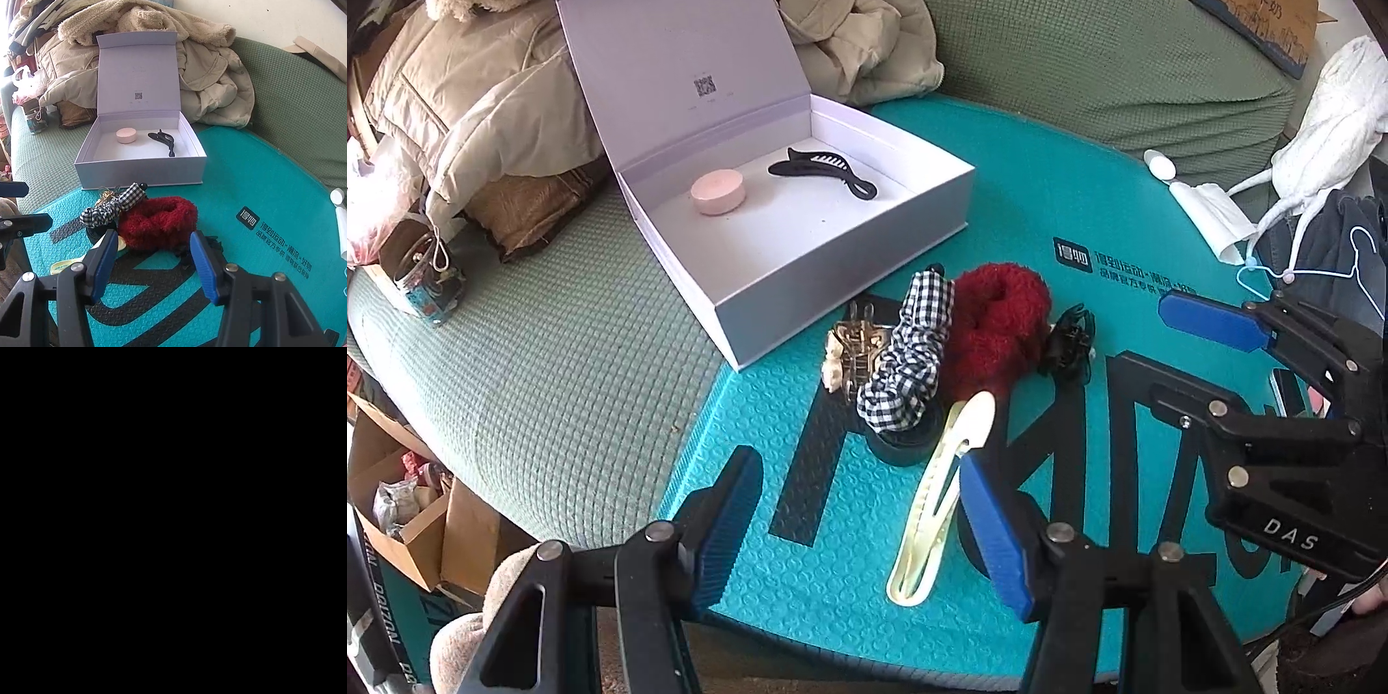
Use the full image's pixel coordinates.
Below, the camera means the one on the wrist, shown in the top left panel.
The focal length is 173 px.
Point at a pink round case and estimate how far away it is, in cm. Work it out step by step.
Position in the image: (126, 135)
Endpoints: (116, 137), (136, 133)
Size in pixels = sqrt((136 - 116)**2 + (137 - 133)**2) = 20 px
True size ~ 5.0 cm
Distance from the camera = focal length * true size / size in pixels = 173 * 5.0 / 20 = 43.2 cm
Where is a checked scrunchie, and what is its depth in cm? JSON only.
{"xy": [113, 209], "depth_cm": 21.4}
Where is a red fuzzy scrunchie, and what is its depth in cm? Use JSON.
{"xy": [159, 221], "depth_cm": 22.2}
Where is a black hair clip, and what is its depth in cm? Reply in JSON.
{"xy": [163, 141], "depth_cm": 40.4}
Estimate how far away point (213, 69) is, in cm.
45.1
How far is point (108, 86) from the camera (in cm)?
40.6
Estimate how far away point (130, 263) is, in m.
0.219
